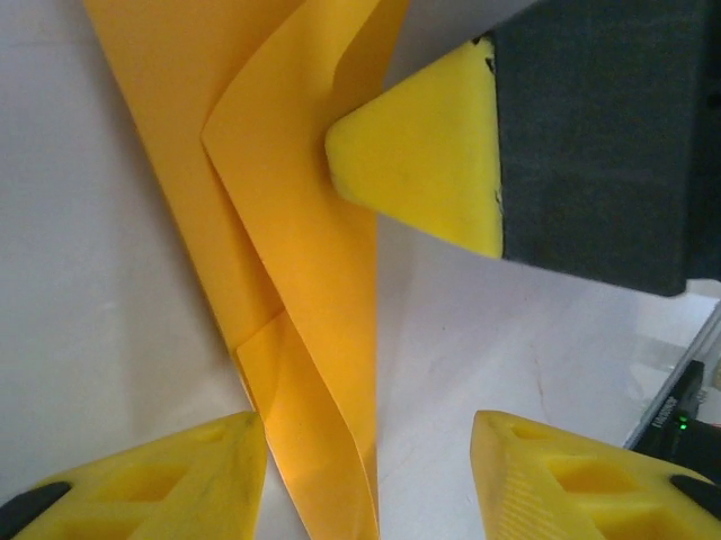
How far off is the spot at column 376, row 402 from whoever took this picture? Give it in inches. about 5.1 in
Distance of the spot at column 162, row 81 relative to the spot at column 376, row 402? Give it in inches. about 3.8 in
Quick check: how far is the spot at column 375, row 17 from the spot at column 395, row 114? Give it in inches. about 1.5 in
am i right that the spot at column 490, row 282 is further from camera than the spot at column 375, row 17 yes
Can you tell how far the spot at column 395, row 114 is from the camera? Give it in inches. about 3.0 in
At what distance from the camera does the spot at column 466, row 45 appear? Give it in inches. about 2.6 in
